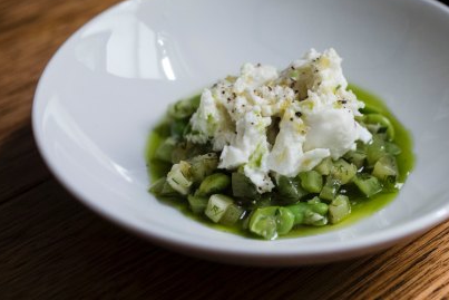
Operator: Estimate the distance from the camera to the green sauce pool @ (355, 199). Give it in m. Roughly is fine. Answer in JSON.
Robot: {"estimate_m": 0.48}
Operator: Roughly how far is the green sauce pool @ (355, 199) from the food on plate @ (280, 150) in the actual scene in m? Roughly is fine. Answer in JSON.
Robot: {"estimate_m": 0.04}
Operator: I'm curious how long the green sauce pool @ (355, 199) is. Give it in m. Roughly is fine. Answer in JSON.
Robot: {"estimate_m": 0.12}
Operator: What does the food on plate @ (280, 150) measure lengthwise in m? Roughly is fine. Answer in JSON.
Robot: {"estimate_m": 0.12}
